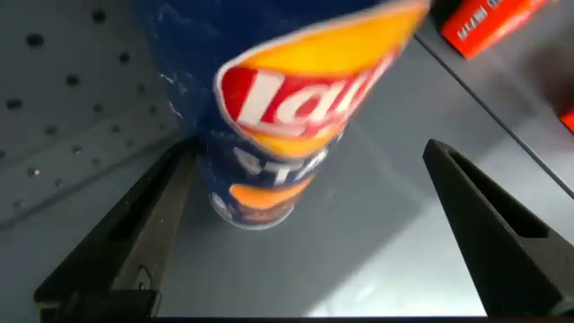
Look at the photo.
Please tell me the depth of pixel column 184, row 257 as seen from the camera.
18.9 centimetres
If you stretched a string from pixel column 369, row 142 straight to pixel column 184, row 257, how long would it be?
16.0 centimetres
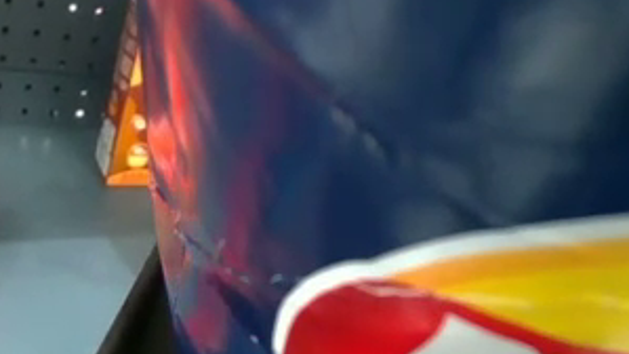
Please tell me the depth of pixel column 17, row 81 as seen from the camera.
55.8 centimetres
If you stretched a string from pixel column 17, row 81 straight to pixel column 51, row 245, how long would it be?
16.2 centimetres
